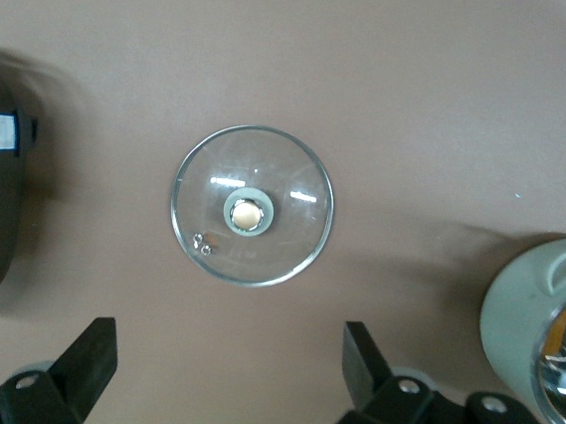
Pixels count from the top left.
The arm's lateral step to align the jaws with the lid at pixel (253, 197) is 0.7 cm right.
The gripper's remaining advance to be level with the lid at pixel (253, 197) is 37.5 cm.
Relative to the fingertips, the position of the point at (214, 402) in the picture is lower.
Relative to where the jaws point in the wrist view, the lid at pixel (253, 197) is 2.8 cm up.
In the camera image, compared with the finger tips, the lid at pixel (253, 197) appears higher.
